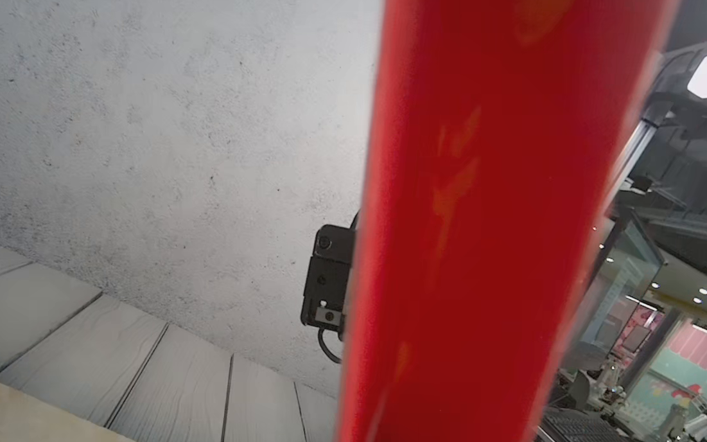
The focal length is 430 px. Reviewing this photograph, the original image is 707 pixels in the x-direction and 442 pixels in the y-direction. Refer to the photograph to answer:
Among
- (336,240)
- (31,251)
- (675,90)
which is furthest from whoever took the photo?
(675,90)

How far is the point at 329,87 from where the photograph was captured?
703 millimetres

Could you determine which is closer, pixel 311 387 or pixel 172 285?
pixel 172 285

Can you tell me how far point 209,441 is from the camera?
2.476 feet

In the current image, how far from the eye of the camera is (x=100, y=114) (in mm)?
651

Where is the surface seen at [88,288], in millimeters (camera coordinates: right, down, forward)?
(-462, 110, 685)

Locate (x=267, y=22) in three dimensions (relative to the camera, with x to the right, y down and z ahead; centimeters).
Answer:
(-13.4, -27.5, 67.4)

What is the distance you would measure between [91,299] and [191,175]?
0.905 ft

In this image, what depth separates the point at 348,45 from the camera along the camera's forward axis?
699 millimetres

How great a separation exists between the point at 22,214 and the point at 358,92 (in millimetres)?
586

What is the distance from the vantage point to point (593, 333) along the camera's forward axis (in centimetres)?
73.5

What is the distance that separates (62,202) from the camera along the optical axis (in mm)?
660

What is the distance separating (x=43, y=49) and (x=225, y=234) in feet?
1.242

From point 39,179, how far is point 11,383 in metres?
0.354

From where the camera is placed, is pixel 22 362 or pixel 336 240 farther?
pixel 22 362

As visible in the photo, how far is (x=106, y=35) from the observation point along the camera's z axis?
63.7 centimetres

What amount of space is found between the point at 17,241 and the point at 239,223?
15.09 inches

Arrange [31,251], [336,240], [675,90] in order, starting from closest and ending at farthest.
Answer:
[336,240]
[31,251]
[675,90]

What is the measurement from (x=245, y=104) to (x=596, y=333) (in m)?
0.660

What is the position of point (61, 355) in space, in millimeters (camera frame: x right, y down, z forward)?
(-527, 226, 686)

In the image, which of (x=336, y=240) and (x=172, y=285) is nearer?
(x=336, y=240)

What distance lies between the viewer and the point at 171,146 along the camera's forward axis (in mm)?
675

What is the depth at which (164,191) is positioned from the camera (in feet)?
2.244
